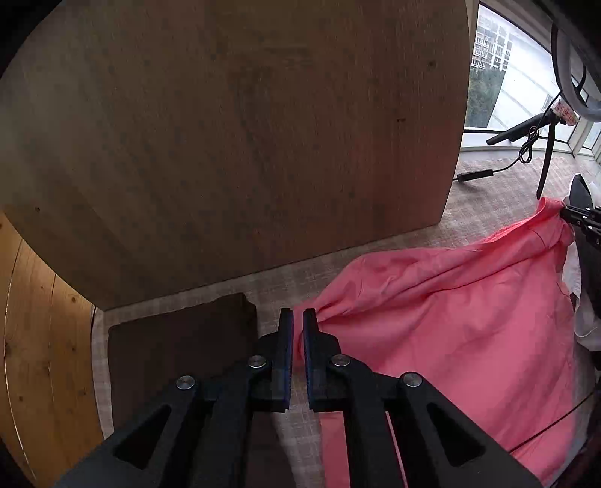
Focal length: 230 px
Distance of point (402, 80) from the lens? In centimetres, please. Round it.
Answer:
12
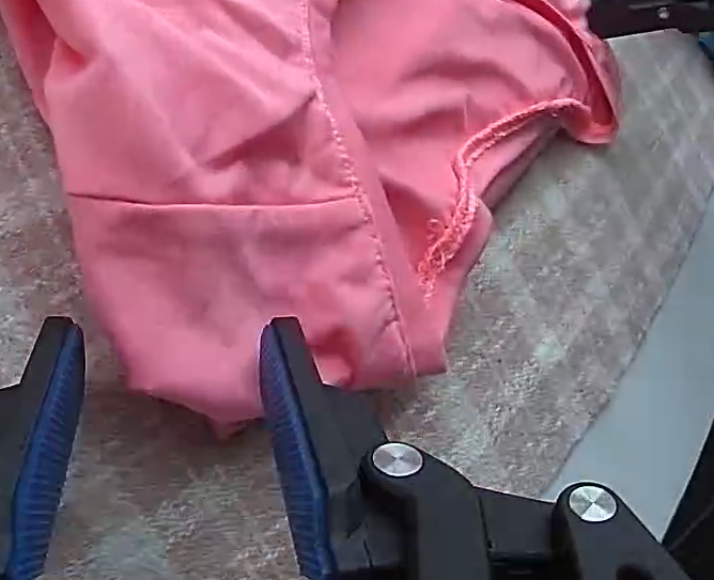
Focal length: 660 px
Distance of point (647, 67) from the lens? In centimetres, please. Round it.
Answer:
37
